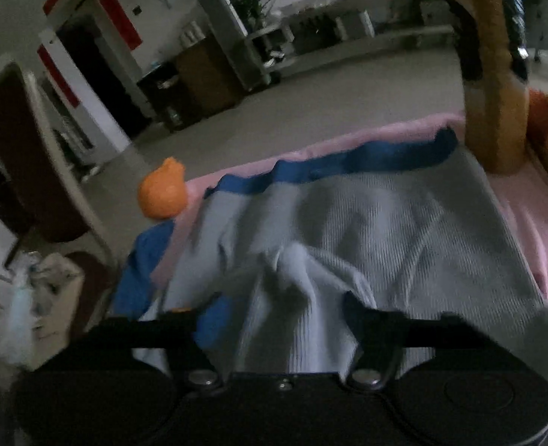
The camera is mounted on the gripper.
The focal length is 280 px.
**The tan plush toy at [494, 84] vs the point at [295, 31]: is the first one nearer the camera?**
Yes

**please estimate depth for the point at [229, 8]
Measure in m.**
In this image, the depth of the point at [229, 8] is roughly 1.57 meters.

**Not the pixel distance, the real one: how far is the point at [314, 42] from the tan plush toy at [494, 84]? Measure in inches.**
In the real scene, the point at [314, 42] and the tan plush toy at [494, 84] are separated by 78 inches, point to point.

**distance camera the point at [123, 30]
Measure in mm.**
The point at [123, 30] appears at a camera distance of 1910 millimeters.

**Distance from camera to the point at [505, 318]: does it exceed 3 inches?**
Yes

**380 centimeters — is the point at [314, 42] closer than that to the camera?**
Yes

